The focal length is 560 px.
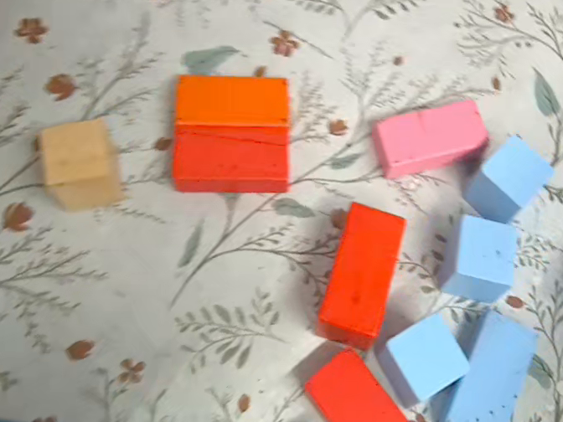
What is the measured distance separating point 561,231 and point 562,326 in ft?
0.17

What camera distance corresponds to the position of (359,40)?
343mm

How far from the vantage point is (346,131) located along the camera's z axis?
1.045 feet

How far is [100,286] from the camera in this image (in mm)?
286

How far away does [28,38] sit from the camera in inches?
13.48

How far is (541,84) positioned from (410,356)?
18.4 cm

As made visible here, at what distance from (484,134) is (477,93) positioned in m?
0.04

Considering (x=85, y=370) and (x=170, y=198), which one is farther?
(x=170, y=198)

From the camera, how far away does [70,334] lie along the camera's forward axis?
27.7cm

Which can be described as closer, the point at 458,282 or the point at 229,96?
the point at 458,282

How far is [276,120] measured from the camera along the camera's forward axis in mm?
306

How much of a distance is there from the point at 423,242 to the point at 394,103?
8.0 centimetres

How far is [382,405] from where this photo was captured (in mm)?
249

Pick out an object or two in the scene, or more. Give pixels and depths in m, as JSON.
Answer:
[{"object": "blue building blocks", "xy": [492, 380], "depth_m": 0.255}]

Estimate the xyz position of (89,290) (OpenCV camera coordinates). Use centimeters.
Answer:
(-9.0, 3.8, 28.5)

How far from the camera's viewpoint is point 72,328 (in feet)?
0.91

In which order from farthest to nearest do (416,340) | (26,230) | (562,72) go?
(562,72), (26,230), (416,340)

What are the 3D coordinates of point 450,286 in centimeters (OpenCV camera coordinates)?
(8.6, 3.7, 27.6)
